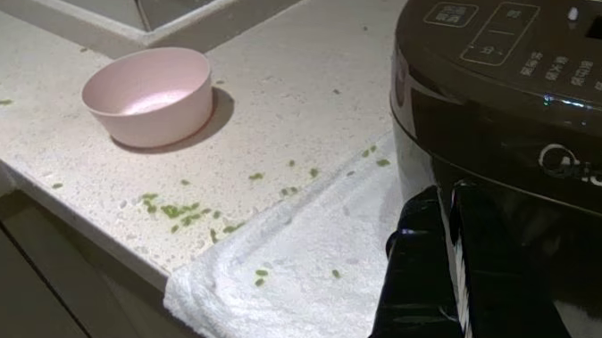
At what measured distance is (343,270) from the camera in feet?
1.33

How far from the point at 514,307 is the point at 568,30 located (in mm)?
187

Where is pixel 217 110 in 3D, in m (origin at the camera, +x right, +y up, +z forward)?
(-0.080, 0.056, 0.613)

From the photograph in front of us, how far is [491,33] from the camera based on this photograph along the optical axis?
25.0cm

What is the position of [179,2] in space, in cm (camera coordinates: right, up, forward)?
(-12.7, 17.7, 68.7)

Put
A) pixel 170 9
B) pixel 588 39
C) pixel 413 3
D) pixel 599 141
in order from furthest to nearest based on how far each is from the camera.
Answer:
pixel 170 9 > pixel 413 3 > pixel 588 39 > pixel 599 141

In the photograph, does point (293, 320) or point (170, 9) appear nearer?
point (293, 320)

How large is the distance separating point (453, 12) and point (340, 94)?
1.087ft

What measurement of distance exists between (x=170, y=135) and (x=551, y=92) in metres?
0.41

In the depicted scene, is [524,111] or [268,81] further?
[268,81]

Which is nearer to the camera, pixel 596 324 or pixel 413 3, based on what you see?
pixel 596 324

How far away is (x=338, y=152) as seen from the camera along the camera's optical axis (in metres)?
0.53

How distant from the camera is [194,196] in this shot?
0.51m

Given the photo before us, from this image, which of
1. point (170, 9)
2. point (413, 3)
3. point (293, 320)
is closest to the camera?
point (413, 3)

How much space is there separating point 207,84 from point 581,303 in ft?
1.35

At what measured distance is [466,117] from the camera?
23.2cm

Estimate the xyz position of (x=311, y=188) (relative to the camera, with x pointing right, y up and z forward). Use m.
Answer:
(0.009, -0.018, 0.482)

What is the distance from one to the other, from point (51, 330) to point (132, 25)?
14.47 inches

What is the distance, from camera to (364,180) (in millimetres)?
477

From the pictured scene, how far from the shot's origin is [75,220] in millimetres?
543

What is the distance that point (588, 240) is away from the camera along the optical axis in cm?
21.8

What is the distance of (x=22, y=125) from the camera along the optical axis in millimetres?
650

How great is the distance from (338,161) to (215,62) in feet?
0.80
